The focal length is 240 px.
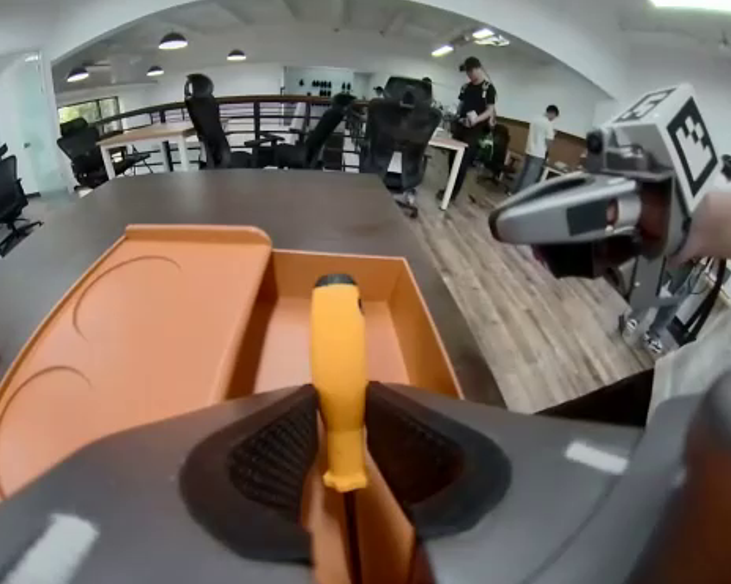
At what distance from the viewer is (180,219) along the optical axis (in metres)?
0.302

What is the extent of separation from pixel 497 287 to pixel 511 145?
3845 millimetres

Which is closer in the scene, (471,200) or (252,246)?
(252,246)

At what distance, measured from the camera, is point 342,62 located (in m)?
2.839

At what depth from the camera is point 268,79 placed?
2805 millimetres

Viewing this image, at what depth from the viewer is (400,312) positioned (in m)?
0.207

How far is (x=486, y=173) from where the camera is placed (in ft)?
13.163

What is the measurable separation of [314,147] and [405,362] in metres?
2.205

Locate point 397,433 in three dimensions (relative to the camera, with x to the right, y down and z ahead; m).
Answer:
(0.013, 0.053, 0.083)

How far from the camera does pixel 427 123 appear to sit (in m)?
1.391

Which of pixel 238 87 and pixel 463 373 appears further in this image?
pixel 238 87

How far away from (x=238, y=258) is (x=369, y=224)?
258 millimetres

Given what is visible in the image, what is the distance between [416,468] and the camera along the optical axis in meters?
0.071

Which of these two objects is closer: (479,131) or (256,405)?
(256,405)

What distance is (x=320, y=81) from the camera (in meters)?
2.917

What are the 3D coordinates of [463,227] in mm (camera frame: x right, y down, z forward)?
(961, -609, 2192)

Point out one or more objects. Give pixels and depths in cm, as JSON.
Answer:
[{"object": "open orange plastic container", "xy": [169, 328], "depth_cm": 10.4}]

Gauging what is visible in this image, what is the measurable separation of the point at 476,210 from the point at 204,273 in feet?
9.986
